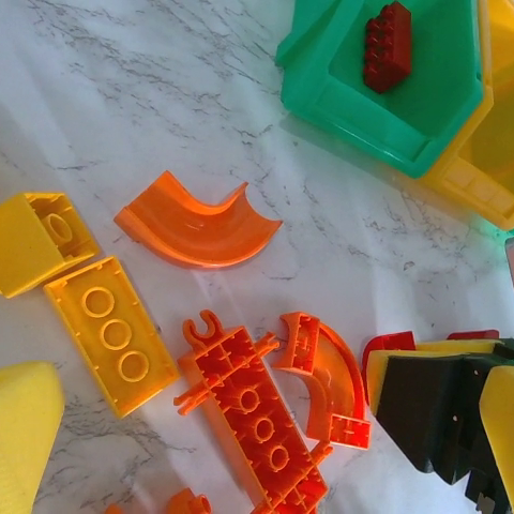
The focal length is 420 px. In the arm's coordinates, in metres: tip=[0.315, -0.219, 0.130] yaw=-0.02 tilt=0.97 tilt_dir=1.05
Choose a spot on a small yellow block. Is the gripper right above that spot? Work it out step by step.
Small yellow block: at (95, 300)
Going straight down, the gripper lands at: (129, 381)
Gap right in the image ≈ -0.018 m
Gap up in the image ≈ 0.034 m
Image right, in the arm's axes = (cos(yaw), sin(yaw)) = (cos(-0.02), sin(-0.02)) = (1.000, -0.020)
Image up, in the arm's axes = (-sin(yaw), cos(yaw)) = (0.020, 1.000)
Move = gap right * image right + gap up * image up = -0.018 * (1.000, -0.020) + 0.034 * (0.020, 1.000) = (-0.017, 0.034) m
Target = tip + move = (0.315, -0.219) + (-0.017, 0.034) = (0.298, -0.185) m
Distance to move = sqrt((-0.017)^2 + 0.034^2) = 0.038 m
Lined up (within 0.02 m)? 0.038 >= 0.02, so no
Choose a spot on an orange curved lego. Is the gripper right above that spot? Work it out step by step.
Orange curved lego: at (191, 232)
Going straight down, the gripper lands at: (129, 381)
Gap right in the image ≈ 0.023 m
Gap up in the image ≈ 0.071 m
Image right, in the arm's axes = (cos(yaw), sin(yaw)) = (cos(-0.02), sin(-0.02)) = (1.000, -0.020)
Image up, in the arm's axes = (-sin(yaw), cos(yaw)) = (0.020, 1.000)
Move = gap right * image right + gap up * image up = 0.023 * (1.000, -0.020) + 0.071 * (0.020, 1.000) = (0.024, 0.071) m
Target = tip + move = (0.315, -0.219) + (0.024, 0.071) = (0.339, -0.148) m
Distance to move = sqrt(0.024^2 + 0.071^2) = 0.075 m
Lined up (within 0.02 m)? 0.075 >= 0.02, so no
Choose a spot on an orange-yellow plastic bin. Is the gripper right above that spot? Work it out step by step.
Orange-yellow plastic bin: at (505, 160)
Going straight down, the gripper lands at: (129, 381)
Gap right in the image ≈ 0.309 m
Gap up in the image ≈ 0.194 m
Image right, in the arm's axes = (cos(yaw), sin(yaw)) = (cos(-0.02), sin(-0.02)) = (1.000, -0.020)
Image up, in the arm's axes = (-sin(yaw), cos(yaw)) = (0.020, 1.000)
Move = gap right * image right + gap up * image up = 0.309 * (1.000, -0.020) + 0.194 * (0.020, 1.000) = (0.313, 0.188) m
Target = tip + move = (0.315, -0.219) + (0.313, 0.188) = (0.628, -0.031) m
Distance to move = sqrt(0.313^2 + 0.188^2) = 0.365 m
Lined up (within 0.02 m)? 0.365 >= 0.02, so no
